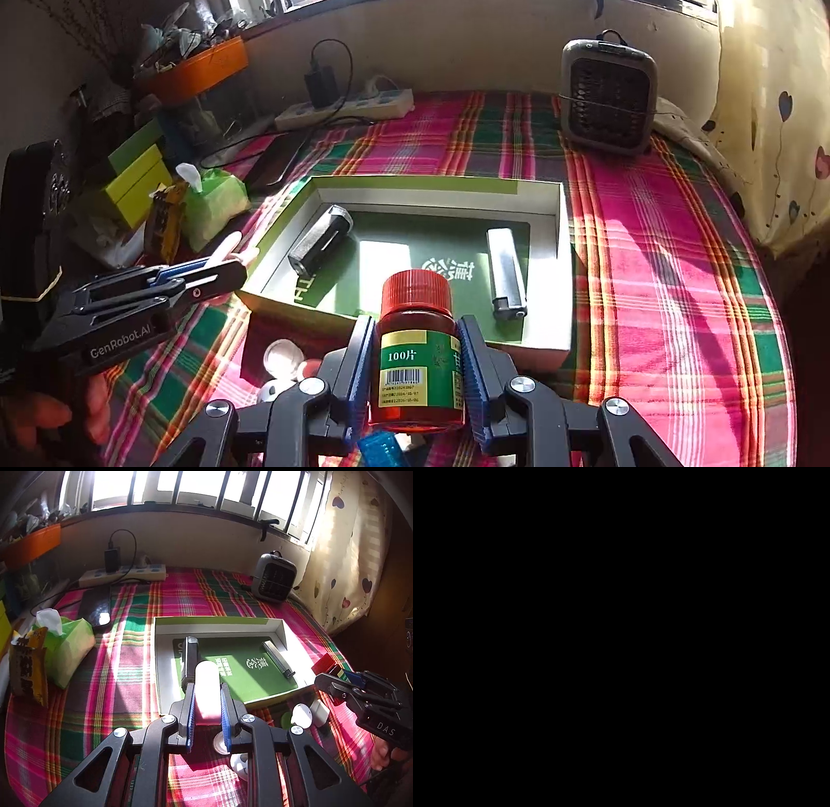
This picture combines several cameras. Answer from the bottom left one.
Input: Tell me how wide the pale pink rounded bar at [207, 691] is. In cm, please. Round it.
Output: 2cm wide.
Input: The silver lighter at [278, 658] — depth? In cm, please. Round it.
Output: It's 25cm away.
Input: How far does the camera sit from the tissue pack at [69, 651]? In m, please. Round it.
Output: Maybe 0.15m.
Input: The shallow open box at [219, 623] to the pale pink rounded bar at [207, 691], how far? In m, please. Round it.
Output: It comes to 0.17m.
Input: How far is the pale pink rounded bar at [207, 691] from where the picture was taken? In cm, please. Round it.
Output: Roughly 11cm.
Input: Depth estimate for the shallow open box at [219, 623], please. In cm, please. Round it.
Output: 26cm or so.
